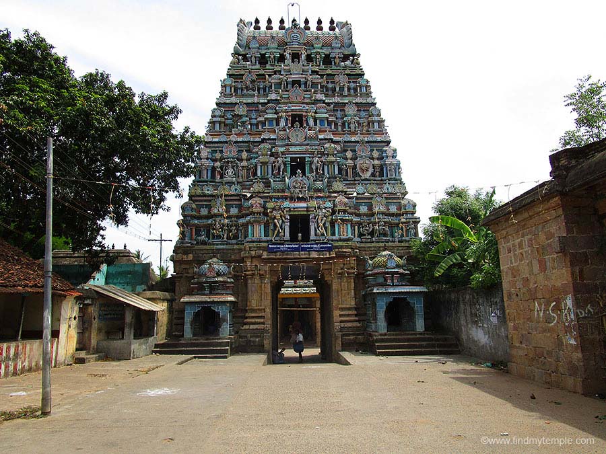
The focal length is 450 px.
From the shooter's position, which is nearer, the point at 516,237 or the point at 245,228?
the point at 516,237

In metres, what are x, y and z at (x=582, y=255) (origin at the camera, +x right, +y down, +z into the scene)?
(4.99, 0.51, 8.06)

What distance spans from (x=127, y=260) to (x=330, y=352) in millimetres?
10895

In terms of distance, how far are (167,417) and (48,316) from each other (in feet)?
8.97

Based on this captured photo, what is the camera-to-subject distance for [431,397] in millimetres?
8070

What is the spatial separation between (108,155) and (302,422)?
12.7 m

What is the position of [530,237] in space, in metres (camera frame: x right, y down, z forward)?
(4.68, 0.21, 9.29)

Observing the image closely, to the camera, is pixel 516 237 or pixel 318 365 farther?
pixel 318 365

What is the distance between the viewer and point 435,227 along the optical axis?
67.7 ft

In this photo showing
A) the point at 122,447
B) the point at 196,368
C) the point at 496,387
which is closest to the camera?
the point at 122,447

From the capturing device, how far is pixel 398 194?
24156 mm

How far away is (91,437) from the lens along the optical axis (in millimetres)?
5777

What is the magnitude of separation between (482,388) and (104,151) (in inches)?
534

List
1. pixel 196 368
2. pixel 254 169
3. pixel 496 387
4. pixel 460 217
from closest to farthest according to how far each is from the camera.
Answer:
pixel 496 387
pixel 196 368
pixel 460 217
pixel 254 169

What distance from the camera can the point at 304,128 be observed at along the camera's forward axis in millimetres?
26250

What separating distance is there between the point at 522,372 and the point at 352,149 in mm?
18225

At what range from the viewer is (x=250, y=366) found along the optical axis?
14500mm

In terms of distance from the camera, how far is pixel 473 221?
2088 centimetres

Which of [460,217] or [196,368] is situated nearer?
[196,368]

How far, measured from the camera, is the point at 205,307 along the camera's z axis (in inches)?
771

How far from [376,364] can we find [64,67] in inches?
600

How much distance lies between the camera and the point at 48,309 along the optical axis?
300 inches

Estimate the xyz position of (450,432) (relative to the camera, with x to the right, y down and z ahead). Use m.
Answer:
(1.87, 2.60, 5.71)
